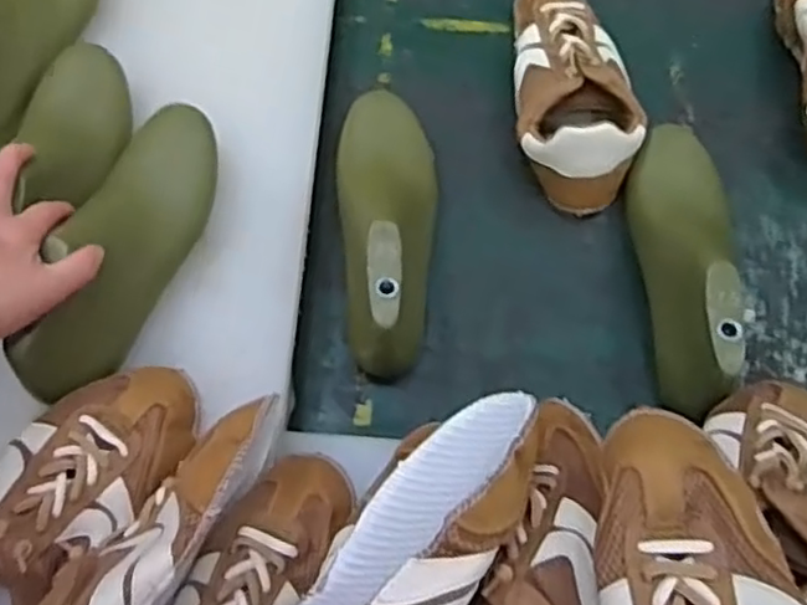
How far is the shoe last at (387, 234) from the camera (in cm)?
62.6
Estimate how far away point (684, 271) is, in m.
0.577
